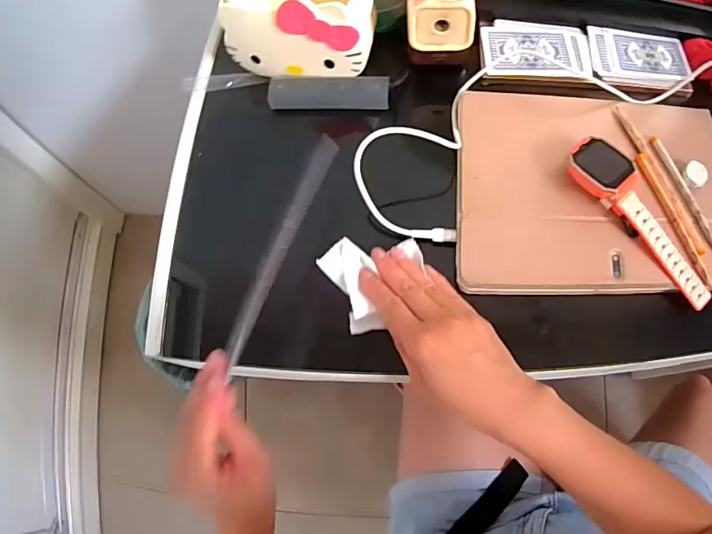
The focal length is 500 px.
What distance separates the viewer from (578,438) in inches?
11.61

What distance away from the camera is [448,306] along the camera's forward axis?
341 millimetres

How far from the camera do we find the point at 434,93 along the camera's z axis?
1.480 feet

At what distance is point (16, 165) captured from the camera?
0.941 meters

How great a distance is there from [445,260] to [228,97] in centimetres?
26.0

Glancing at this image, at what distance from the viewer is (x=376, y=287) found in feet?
1.208

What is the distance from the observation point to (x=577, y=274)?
1.153ft

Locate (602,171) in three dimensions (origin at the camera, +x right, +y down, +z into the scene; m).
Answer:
(0.185, -0.068, 0.339)

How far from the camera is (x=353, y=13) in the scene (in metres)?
0.347

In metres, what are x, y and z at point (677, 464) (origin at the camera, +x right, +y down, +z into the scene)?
(0.375, 0.261, 0.487)

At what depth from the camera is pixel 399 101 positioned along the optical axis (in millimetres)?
533

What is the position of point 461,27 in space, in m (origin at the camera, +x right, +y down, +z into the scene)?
(0.082, -0.190, 0.360)

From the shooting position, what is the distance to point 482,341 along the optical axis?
32.3cm
